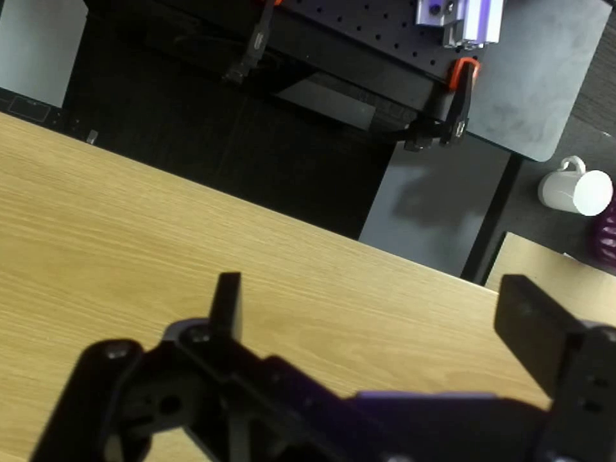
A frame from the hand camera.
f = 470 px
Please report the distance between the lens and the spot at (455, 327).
26.3 inches.

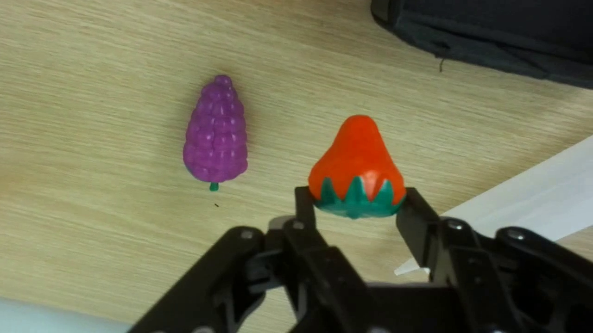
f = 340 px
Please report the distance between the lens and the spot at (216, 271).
3.9 inches.

